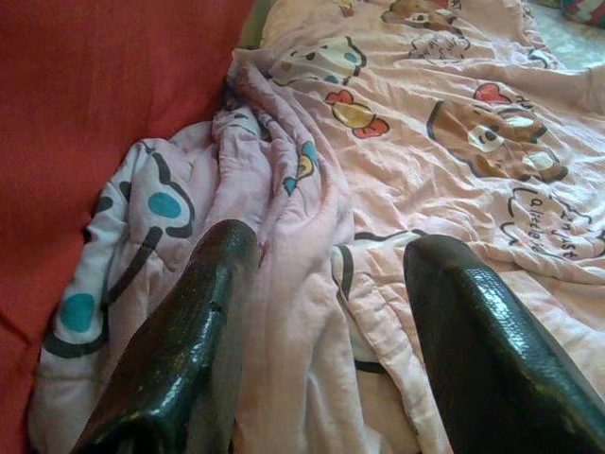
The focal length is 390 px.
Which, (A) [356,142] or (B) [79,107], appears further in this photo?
(A) [356,142]

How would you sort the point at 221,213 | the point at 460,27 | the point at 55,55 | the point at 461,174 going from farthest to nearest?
the point at 460,27 → the point at 461,174 → the point at 221,213 → the point at 55,55

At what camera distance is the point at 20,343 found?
0.688ft

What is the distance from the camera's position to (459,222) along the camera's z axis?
48.1cm

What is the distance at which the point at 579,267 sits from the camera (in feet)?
1.393

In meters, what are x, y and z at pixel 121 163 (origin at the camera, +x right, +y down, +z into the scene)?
(-0.165, -0.057, 0.346)

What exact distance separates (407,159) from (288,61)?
333mm

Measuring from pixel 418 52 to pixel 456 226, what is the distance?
19.45 inches

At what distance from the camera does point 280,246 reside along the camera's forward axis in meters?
0.320

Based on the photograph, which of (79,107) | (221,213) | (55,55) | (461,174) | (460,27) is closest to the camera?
(55,55)

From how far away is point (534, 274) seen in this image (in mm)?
433

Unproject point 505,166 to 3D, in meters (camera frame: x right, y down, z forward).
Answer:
(0.303, -0.089, 0.574)

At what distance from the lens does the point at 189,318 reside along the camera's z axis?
0.062 meters

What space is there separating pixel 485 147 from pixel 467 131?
4.0 cm

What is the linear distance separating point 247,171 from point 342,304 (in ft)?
0.569

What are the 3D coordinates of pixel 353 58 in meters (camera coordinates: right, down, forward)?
(0.096, -0.331, 0.750)

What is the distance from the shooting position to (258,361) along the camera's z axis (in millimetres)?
272

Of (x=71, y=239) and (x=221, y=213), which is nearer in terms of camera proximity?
(x=71, y=239)

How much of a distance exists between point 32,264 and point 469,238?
16.80 inches

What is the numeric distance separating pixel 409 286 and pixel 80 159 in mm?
227

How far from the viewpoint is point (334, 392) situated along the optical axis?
289 millimetres

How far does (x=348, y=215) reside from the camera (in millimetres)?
437

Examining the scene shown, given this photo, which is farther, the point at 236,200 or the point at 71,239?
the point at 236,200
